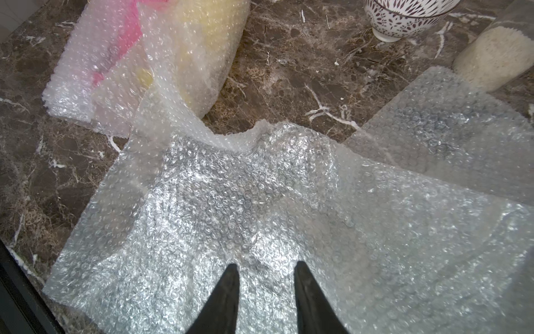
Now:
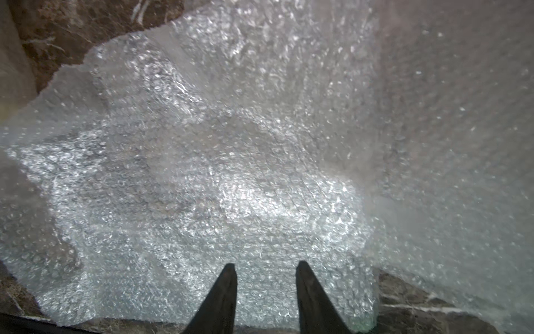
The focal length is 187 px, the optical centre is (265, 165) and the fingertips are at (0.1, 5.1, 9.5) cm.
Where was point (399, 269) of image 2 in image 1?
out of view
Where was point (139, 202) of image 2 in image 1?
[221, 232]
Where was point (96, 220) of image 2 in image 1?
[172, 219]
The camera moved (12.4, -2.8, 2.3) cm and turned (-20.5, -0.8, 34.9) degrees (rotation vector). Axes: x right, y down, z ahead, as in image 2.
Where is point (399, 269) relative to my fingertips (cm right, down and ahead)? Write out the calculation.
Match in image 1: out of view, so can't triangulate
Estimated depth ≈ 18.1 cm
Right of the camera ≈ 12.9 cm
Down from the camera ≈ 9.3 cm
From the fingertips = (right, down, depth) − fingertips = (12.9, 9.3, 18.1) − (0.1, 5.1, 9.5) = (12.8, 4.2, 8.6) cm
If I closed now, would that point be between the fingertips? no
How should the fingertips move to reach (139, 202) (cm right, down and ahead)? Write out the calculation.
Match in image 1: (221, 232)
Lens distortion: small
Corrected for the turn = (221, 232) rotated by (20.5, 0.8, -34.9) degrees = (251, 177)
Parallax in x = 251 − 139 = 112 px
Pixels from centre = 251 − 265 = -14 px
Depth = (focal length × move right − pixels from centre × move ahead) ÷ parallax = (187 × 12.4 − (-14) × 2.3) ÷ 112 = (2318.8 − (-32.2)) ÷ 112 = 2351 ÷ 112 = 21.0 cm
Right of the camera ≈ -14.2 cm
Down from the camera ≈ 3.8 cm
From the fingertips = (right, down, depth) − fingertips = (-14.2, 3.8, 21.0) − (0.1, 5.1, 9.5) = (-14.3, -1.3, 11.5) cm
If I closed now, would that point be between the fingertips? no
